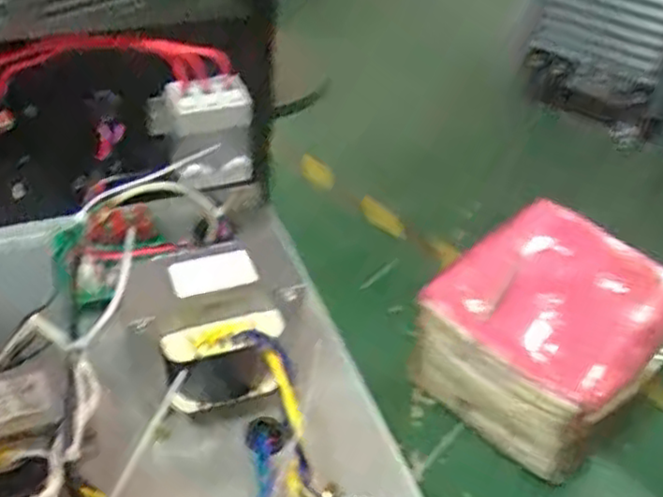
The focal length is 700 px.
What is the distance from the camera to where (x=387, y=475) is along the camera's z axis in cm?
45.8

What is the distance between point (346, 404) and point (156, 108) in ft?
0.935

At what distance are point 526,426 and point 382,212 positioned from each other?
0.506 m

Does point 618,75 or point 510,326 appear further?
point 618,75

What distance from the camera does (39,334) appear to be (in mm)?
436

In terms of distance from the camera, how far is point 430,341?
952mm

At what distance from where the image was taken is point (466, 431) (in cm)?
98.7

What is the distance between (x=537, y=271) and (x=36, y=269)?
0.660 m

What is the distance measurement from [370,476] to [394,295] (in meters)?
0.721

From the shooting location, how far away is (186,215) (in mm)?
617

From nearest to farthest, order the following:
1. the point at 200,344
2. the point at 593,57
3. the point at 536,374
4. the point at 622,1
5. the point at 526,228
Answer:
the point at 200,344 < the point at 536,374 < the point at 526,228 < the point at 622,1 < the point at 593,57

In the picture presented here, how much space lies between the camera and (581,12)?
157.8 cm

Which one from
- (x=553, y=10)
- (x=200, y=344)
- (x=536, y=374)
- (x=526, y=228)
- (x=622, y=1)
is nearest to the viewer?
(x=200, y=344)

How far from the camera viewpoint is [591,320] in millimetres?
907

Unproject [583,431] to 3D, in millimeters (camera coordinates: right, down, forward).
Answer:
(291, 213, 830)

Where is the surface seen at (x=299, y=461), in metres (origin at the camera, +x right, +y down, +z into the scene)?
(-0.018, 0.121, 0.396)

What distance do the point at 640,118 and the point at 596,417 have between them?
832 millimetres

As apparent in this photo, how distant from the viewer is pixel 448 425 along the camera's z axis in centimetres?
100.4

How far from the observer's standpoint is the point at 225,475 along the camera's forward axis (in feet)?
1.647

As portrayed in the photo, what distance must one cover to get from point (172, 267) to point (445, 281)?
565 mm

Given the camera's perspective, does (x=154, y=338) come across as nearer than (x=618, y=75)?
Yes

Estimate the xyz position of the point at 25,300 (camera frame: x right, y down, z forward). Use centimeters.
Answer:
(-25.5, 4.4, 56.9)

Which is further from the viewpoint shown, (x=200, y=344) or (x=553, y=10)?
(x=553, y=10)
